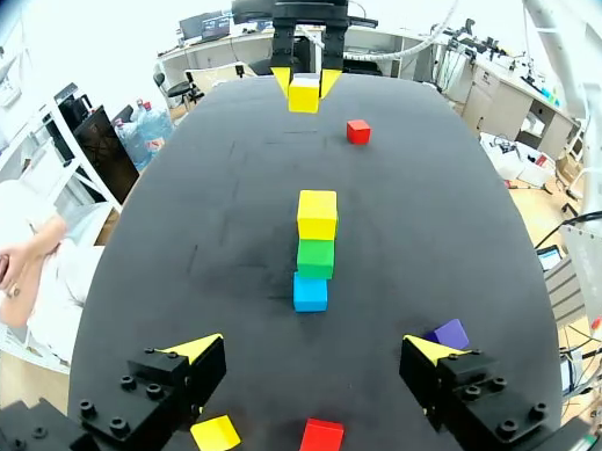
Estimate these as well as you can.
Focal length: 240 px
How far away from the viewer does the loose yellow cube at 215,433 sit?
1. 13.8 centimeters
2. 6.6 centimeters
1. 13.8 centimeters
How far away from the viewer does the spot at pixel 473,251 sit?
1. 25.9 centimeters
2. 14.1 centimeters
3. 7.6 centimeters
1. 25.9 centimeters
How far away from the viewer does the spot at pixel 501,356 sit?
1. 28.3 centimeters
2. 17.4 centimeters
2. 17.4 centimeters
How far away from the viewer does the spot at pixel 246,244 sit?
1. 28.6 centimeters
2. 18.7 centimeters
1. 28.6 centimeters
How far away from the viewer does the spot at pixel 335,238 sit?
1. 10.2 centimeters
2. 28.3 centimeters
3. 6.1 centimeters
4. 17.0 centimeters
2. 28.3 centimeters
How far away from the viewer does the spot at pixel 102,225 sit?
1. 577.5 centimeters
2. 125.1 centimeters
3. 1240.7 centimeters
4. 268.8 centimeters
2. 125.1 centimeters
